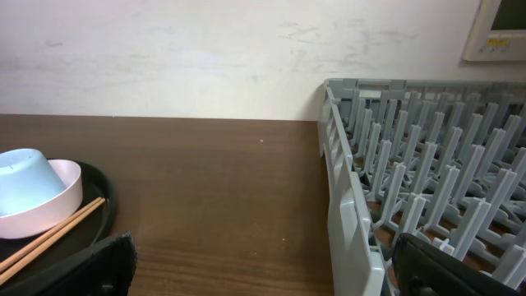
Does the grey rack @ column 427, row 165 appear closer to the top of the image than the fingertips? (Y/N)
Y
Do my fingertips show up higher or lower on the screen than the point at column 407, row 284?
Higher
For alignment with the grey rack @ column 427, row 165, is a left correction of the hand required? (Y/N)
N
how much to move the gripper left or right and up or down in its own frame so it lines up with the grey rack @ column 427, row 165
Right: 21.3 cm, then down: 9.1 cm
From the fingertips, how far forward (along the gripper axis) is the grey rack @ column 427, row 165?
Approx. 22.9 cm
